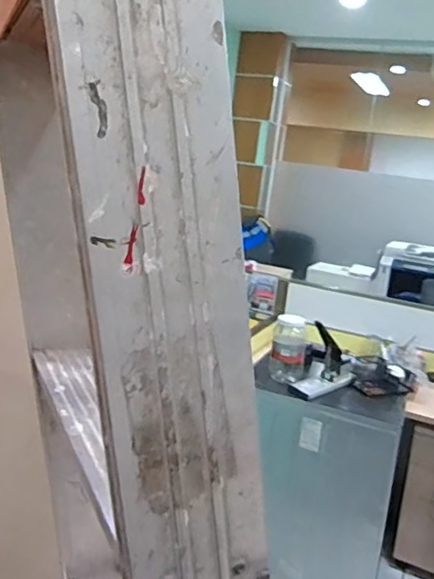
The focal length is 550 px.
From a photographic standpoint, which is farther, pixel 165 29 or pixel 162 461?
pixel 162 461

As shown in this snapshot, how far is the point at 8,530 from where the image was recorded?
3.545ft

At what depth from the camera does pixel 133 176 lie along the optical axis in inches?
9.09

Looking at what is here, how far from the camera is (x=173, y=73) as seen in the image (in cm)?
22.9

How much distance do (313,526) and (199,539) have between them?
1.765 metres

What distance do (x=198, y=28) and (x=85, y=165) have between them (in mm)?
78

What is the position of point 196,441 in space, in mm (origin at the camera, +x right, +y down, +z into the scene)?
(-9, 71, 272)

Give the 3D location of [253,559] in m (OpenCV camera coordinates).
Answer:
(0.020, 0.138, 0.303)

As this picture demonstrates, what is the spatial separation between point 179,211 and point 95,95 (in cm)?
6.0

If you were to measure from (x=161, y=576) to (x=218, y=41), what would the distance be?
25.0 cm

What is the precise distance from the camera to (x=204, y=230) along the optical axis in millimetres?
251

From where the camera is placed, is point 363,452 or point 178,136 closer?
point 178,136

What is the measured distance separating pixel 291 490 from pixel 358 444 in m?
0.290

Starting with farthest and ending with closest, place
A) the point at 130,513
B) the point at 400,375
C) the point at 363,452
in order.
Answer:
the point at 400,375 → the point at 363,452 → the point at 130,513

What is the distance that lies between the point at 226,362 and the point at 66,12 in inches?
6.62

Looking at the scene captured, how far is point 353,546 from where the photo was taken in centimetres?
186.3

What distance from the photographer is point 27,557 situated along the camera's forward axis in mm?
1090

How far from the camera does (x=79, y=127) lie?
8.59 inches

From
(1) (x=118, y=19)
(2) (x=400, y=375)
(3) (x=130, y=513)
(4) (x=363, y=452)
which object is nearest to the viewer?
(1) (x=118, y=19)

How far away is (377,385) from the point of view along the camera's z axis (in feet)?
6.274

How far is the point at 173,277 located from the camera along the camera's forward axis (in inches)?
9.81

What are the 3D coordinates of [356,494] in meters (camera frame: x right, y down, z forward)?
(0.438, 0.630, 1.774)

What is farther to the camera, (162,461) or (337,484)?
(337,484)
